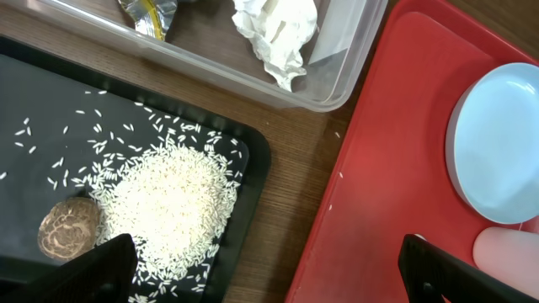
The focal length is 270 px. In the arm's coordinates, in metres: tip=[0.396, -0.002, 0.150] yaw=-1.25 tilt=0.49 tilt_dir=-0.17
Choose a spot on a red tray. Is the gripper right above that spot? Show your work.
Red tray: pixel (392, 198)
Going straight down, the gripper lands at: (225, 184)
Error right in the picture: about 0.179 m
Error up in the picture: about -0.019 m
Picture right, in the arm's axes = (cos(yaw), sin(yaw)) = (cos(-1.25), sin(-1.25)) = (0.315, -0.949)
Picture up, in the arm's axes = (-sin(yaw), cos(yaw)) = (0.949, 0.315)
Move = error right * picture right + error up * picture up = 0.179 * (0.315, -0.949) + (-0.019) * (0.949, 0.315) = (0.038, -0.176) m
Goal = tip + move = (0.396, -0.002) + (0.038, -0.176) = (0.434, -0.178) m
Distance to move = sqrt(0.038^2 + (-0.176)^2) = 0.180 m
Lined up (within 0.02 m)? 0.180 >= 0.02, so no
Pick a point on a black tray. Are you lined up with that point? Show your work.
Black tray: pixel (51, 113)
Going straight down, the gripper lands at: (225, 184)
Error right in the picture: about -0.135 m
Error up in the picture: about 0.060 m
Picture right, in the arm's axes = (cos(yaw), sin(yaw)) = (cos(-1.25), sin(-1.25)) = (0.315, -0.949)
Picture up, in the arm's axes = (-sin(yaw), cos(yaw)) = (0.949, 0.315)
Move = error right * picture right + error up * picture up = -0.135 * (0.315, -0.949) + 0.060 * (0.949, 0.315) = (0.014, 0.147) m
Goal = tip + move = (0.396, -0.002) + (0.014, 0.147) = (0.410, 0.145) m
Distance to move = sqrt(0.014^2 + 0.147^2) = 0.148 m
Lined up (within 0.02 m)? 0.148 >= 0.02, so no
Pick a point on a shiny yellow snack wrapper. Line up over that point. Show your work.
Shiny yellow snack wrapper: pixel (150, 13)
Going straight down, the gripper lands at: (225, 184)
Error right in the picture: about -0.060 m
Error up in the picture: about 0.137 m
Picture right, in the arm's axes = (cos(yaw), sin(yaw)) = (cos(-1.25), sin(-1.25)) = (0.315, -0.949)
Picture up, in the arm's axes = (-sin(yaw), cos(yaw)) = (0.949, 0.315)
Move = error right * picture right + error up * picture up = -0.060 * (0.315, -0.949) + 0.137 * (0.949, 0.315) = (0.111, 0.100) m
Goal = tip + move = (0.396, -0.002) + (0.111, 0.100) = (0.507, 0.098) m
Distance to move = sqrt(0.111^2 + 0.100^2) = 0.149 m
Lined up to begin with (within 0.02 m)? 0.149 >= 0.02, so no
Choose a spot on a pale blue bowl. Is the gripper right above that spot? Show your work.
Pale blue bowl: pixel (493, 130)
Going straight down, the gripper lands at: (225, 184)
Error right in the picture: about 0.316 m
Error up in the picture: about 0.058 m
Picture right, in the arm's axes = (cos(yaw), sin(yaw)) = (cos(-1.25), sin(-1.25)) = (0.315, -0.949)
Picture up, in the arm's axes = (-sin(yaw), cos(yaw)) = (0.949, 0.315)
Move = error right * picture right + error up * picture up = 0.316 * (0.315, -0.949) + 0.058 * (0.949, 0.315) = (0.155, -0.282) m
Goal = tip + move = (0.396, -0.002) + (0.155, -0.282) = (0.551, -0.284) m
Distance to move = sqrt(0.155^2 + (-0.282)^2) = 0.322 m
Lined up (within 0.02 m)? 0.322 >= 0.02, so no
